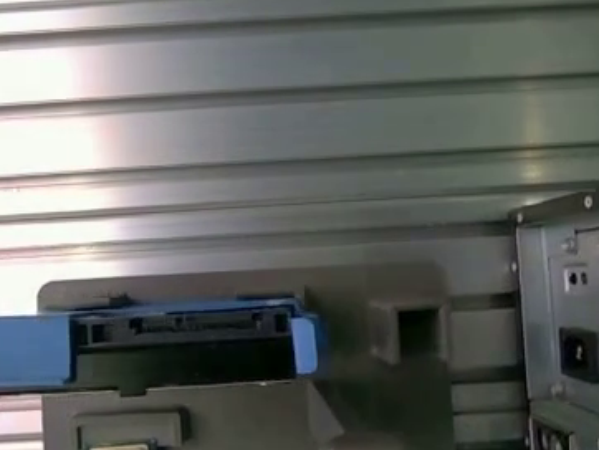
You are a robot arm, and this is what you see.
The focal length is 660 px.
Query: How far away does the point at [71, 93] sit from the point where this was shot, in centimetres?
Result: about 35.6 cm
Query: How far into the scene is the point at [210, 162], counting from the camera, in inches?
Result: about 14.1 in
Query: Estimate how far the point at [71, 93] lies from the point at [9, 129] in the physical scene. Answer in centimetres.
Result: about 4.0 cm
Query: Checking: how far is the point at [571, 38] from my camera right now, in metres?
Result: about 0.378 m
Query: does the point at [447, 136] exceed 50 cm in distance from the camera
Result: no
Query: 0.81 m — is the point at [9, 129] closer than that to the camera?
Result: yes
